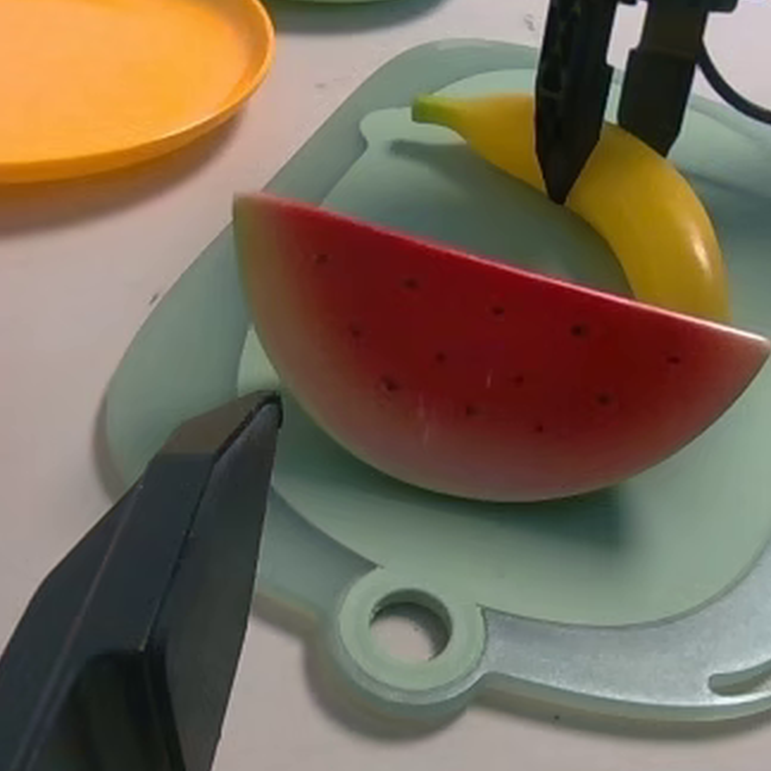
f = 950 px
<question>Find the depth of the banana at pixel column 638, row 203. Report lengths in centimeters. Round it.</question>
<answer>32 cm.</answer>
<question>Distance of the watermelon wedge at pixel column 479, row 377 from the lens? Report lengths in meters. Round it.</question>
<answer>0.22 m.</answer>
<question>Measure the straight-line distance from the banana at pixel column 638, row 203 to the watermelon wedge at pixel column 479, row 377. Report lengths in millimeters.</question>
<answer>134 mm.</answer>
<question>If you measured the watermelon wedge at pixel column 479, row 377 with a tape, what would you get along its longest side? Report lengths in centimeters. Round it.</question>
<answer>11 cm.</answer>
